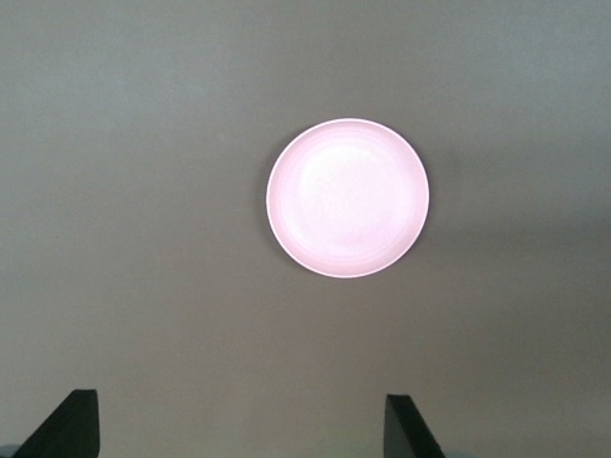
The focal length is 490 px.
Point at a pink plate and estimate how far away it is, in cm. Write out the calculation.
Position in the image: (349, 183)
Endpoints: (267, 197), (428, 197)
Apparent size = 428 - 267 = 161 px
True size ≈ 19.7 cm
Distance from the camera = focal length * true size / apparent size = 490 * 19.7 / 161 = 60.0 cm
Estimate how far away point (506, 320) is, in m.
0.650
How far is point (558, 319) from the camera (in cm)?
64.5
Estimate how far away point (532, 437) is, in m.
0.690
